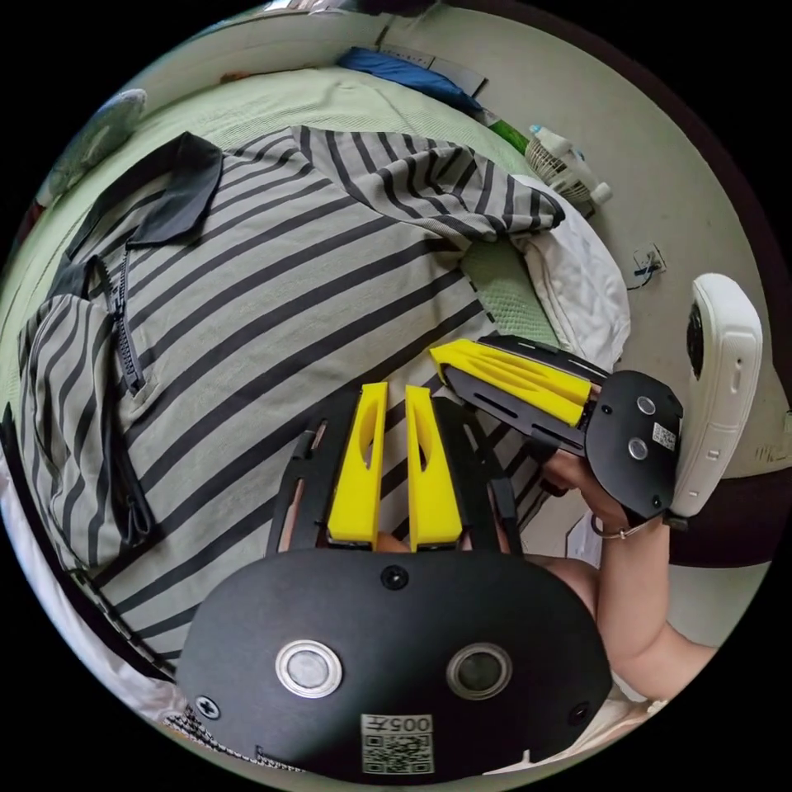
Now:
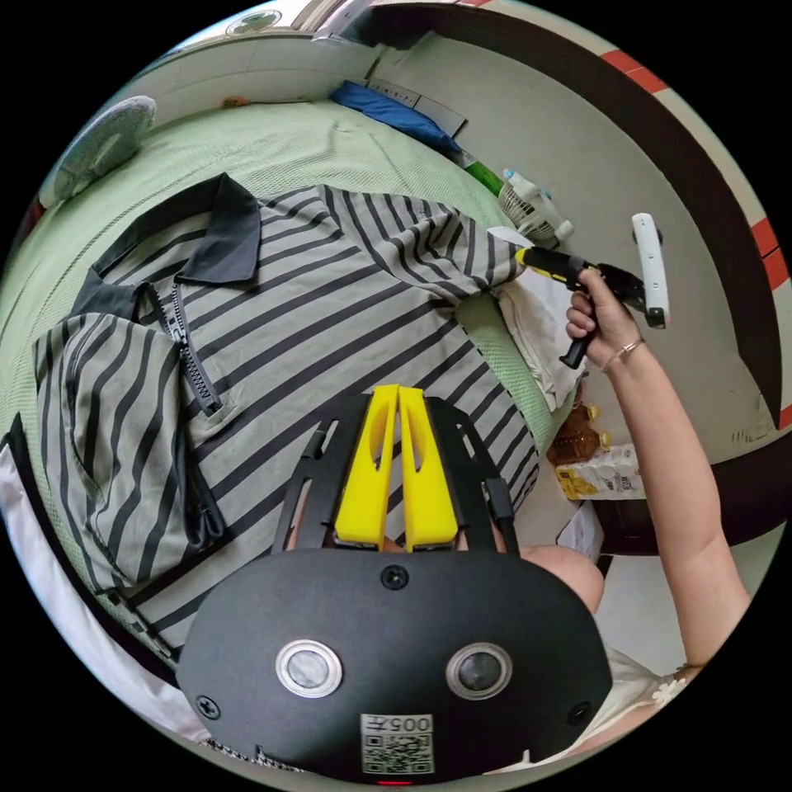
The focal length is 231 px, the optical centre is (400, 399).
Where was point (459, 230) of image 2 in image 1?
[471, 168]
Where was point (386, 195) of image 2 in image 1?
[380, 133]
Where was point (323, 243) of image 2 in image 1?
[287, 181]
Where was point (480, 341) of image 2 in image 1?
[495, 302]
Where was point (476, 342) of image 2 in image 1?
[488, 303]
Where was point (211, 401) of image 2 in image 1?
[134, 378]
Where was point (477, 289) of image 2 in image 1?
[491, 230]
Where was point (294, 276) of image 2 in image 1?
[243, 220]
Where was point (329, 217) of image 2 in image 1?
[298, 152]
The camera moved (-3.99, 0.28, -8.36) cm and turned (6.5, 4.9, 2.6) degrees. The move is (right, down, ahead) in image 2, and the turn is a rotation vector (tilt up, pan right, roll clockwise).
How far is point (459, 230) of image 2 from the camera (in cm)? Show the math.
Match in image 1: (471, 168)
Lens distortion: too large to triangulate
Estimated depth ≈ 35.0 cm
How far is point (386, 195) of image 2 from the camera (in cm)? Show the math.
Match in image 1: (380, 133)
Lens distortion: too large to triangulate
Estimated depth ≈ 32.7 cm
